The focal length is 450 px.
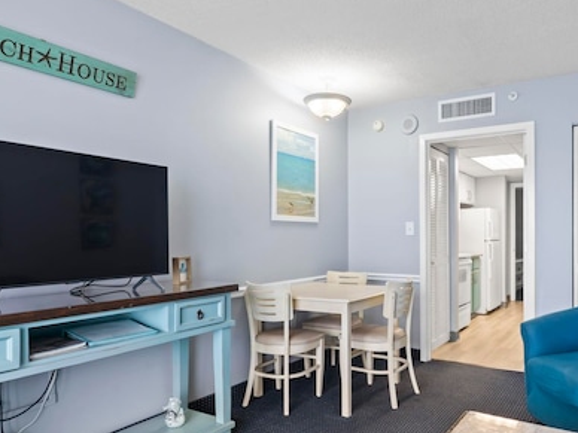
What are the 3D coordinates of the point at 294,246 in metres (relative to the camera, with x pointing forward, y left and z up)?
(4.06, -0.06, -0.27)

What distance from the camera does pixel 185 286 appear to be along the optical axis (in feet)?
9.01

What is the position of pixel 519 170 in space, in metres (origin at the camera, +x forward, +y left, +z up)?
(6.87, -3.71, 0.75)

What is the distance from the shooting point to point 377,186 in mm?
4574

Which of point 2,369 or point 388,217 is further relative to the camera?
point 388,217

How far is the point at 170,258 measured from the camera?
2941 millimetres

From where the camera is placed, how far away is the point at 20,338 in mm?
1866

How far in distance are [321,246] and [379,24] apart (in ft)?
7.06

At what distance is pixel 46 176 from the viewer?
86.5 inches

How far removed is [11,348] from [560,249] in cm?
371

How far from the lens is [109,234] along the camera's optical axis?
2406 millimetres

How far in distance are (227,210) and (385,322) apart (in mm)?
2109

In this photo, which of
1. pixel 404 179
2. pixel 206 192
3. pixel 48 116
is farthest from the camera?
pixel 404 179

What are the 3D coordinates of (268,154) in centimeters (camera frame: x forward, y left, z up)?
(382, 15, 51)

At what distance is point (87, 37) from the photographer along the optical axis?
2.71 m

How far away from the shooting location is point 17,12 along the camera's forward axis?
96.3 inches

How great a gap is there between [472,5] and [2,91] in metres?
2.51

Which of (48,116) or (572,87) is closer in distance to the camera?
(48,116)

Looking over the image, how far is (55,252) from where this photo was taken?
2196mm

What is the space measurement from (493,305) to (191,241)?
17.3 ft

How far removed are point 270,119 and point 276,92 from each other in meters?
0.25

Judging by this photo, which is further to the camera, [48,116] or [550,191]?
[550,191]

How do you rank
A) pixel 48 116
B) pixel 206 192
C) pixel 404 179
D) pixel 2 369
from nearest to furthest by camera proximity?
1. pixel 2 369
2. pixel 48 116
3. pixel 206 192
4. pixel 404 179
